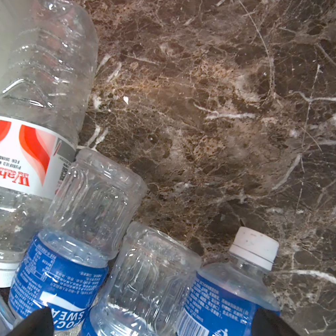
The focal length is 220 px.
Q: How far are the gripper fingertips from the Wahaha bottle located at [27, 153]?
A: around 14.2 centimeters
